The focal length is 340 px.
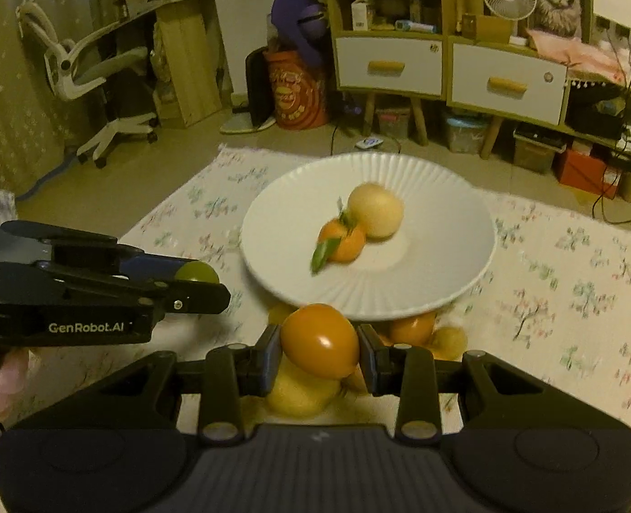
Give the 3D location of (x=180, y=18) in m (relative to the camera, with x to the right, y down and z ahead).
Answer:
(-0.694, -1.216, 1.308)

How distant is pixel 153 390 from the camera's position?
0.07 metres

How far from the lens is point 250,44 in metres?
1.45

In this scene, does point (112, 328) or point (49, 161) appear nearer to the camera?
point (112, 328)

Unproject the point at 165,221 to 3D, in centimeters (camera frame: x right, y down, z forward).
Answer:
(-18.0, -4.2, 37.4)

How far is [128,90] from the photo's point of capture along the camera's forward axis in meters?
1.65

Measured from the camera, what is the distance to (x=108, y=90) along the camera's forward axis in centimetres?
146.6

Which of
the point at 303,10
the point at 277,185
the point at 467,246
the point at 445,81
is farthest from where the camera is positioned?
the point at 303,10

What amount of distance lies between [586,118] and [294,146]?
1.05 m

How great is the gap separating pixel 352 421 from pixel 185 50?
6.071 feet

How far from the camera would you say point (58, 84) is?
1.10 meters

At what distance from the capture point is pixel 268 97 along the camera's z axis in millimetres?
1347

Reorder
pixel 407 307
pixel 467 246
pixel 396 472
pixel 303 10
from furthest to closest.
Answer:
pixel 303 10 > pixel 467 246 > pixel 407 307 > pixel 396 472

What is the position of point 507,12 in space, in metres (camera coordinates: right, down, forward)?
(0.611, -0.779, 0.727)

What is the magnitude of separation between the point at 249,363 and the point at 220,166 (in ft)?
1.34

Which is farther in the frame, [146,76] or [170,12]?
[146,76]

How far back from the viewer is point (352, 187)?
0.34 meters

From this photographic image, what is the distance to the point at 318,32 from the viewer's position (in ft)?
3.38

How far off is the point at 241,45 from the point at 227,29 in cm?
12.8

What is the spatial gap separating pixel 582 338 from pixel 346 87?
1.12m

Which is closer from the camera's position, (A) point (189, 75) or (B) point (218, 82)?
(A) point (189, 75)

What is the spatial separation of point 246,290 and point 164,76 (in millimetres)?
1667

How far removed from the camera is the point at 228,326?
10.21 inches
